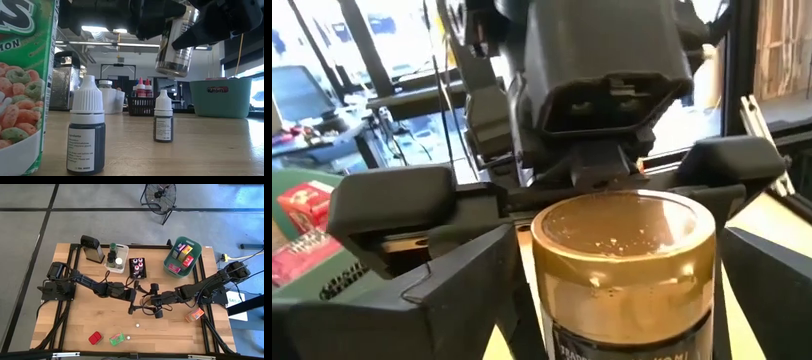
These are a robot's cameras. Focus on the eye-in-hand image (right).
Query: distance camera the gold lid at 621,235
(Unit: mm) Return JSON.
Result: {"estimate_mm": 89}
